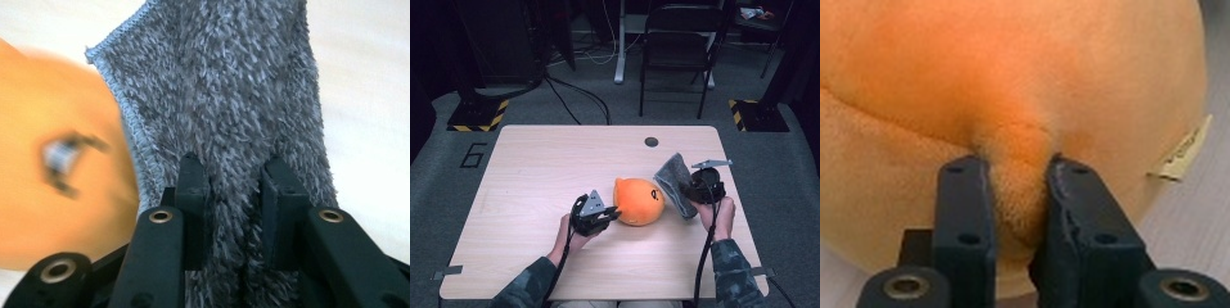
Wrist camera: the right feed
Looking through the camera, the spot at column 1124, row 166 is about 4.7 in away.
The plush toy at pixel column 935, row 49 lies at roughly 4.3 in from the camera.
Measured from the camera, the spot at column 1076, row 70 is 4.1 in away.
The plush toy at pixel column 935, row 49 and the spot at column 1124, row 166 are 1.8 in apart.
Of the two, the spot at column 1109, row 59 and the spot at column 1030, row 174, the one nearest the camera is the spot at column 1030, row 174.
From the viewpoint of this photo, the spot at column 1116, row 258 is 2.9 in away.
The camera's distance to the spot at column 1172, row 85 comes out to 5.2 in.
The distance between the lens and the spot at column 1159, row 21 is 5.1 in.
